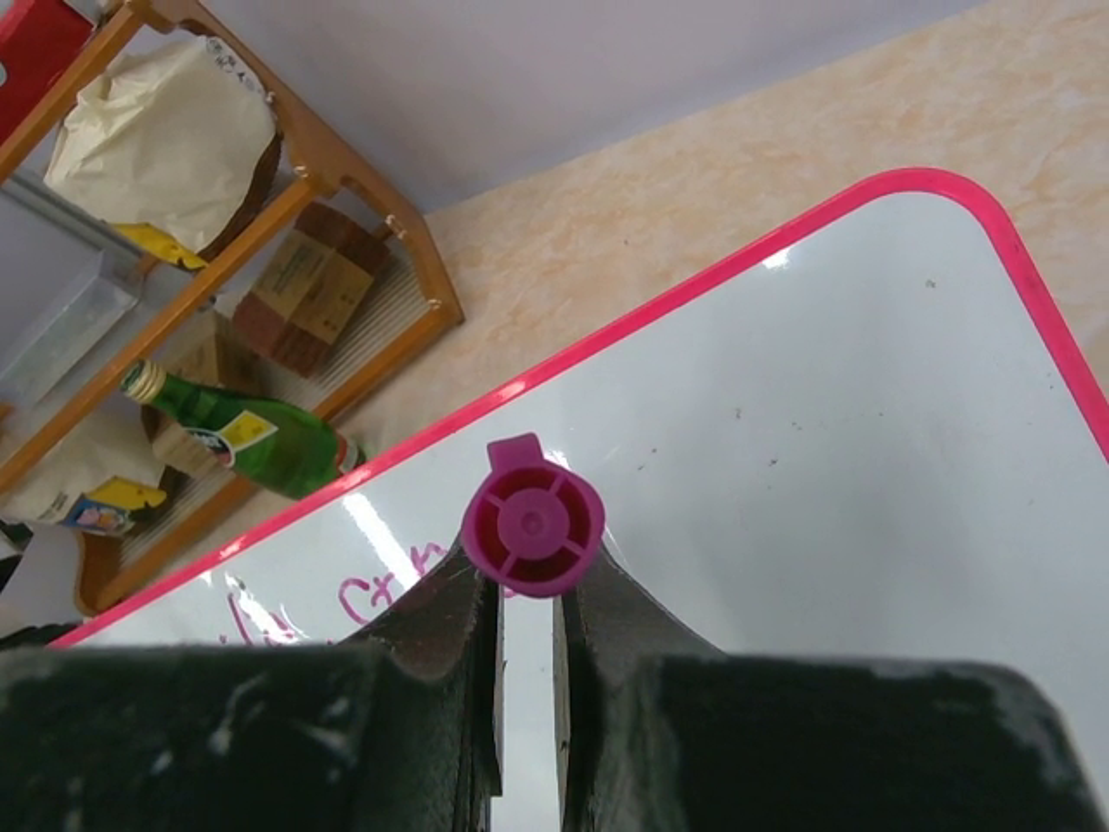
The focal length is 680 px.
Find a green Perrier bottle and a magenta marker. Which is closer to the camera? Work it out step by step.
Green Perrier bottle: at (271, 441), depth ≈ 49.8 cm
Magenta marker: at (532, 520), depth ≈ 9.5 cm
Comparison: 9.5 < 49.8
Closer to the camera: magenta marker
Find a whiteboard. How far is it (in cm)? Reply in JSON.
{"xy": [841, 441], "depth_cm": 18.5}
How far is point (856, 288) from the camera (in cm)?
17.8
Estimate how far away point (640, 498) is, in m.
0.205
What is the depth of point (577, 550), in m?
0.094
